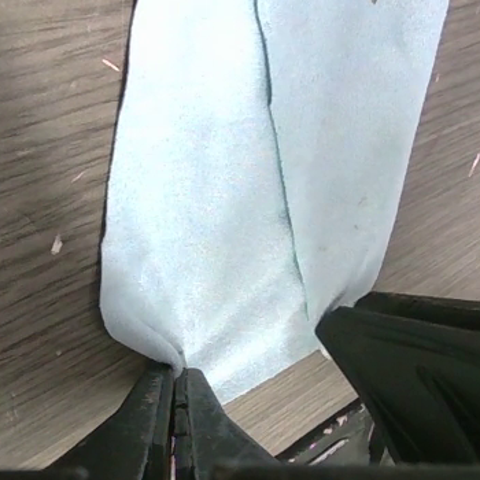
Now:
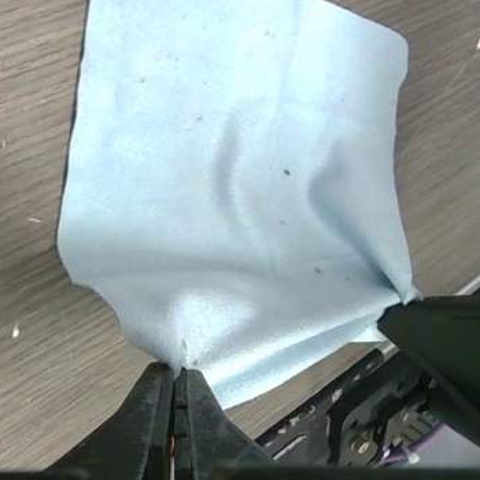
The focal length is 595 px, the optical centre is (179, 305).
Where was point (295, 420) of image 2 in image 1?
[343, 419]
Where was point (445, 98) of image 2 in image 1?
out of view
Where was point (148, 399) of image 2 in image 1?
on the gripper
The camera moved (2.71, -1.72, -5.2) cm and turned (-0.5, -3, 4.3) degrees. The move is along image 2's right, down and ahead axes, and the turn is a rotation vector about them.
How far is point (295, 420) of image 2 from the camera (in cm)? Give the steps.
Same point in image 1: (343, 419)
Lens distortion: small
Corrected for the turn = (343, 419) rotated by (0.5, 3, -4.3) degrees = (385, 401)
Shift in x = 385 - 295 = 90 px
Pixels from centre = 385 - 179 = 206 px
Depth = (focal length * move right - pixels from centre * move ahead) / shift = (595 * 2.71 - 206 * (-5.2)) / 90 = (1612.45 - (-1071.2)) / 90 = 2683.65 / 90 = 29.8 cm
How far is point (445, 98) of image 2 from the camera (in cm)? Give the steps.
Same point in image 1: out of view, so can't triangulate
Estimated depth: about 24.3 cm
